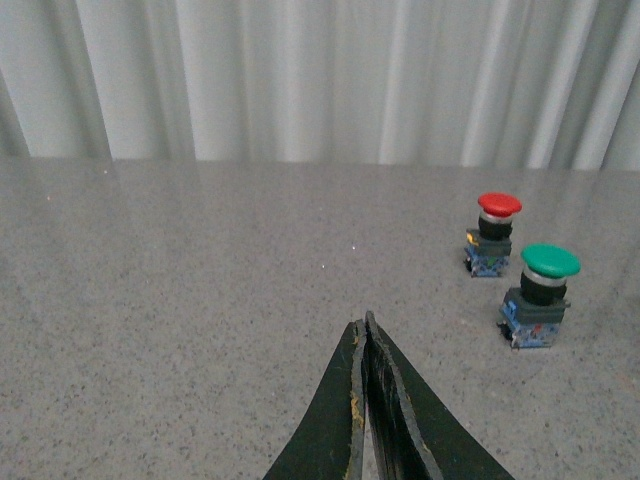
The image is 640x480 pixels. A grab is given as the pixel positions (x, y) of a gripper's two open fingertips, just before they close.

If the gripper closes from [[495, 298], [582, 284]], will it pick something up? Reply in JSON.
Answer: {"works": true}

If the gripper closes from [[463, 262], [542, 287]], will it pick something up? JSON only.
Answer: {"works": false, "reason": "finger_hits_object"}

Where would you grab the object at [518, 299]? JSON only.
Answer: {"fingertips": [[496, 278], [584, 306]]}

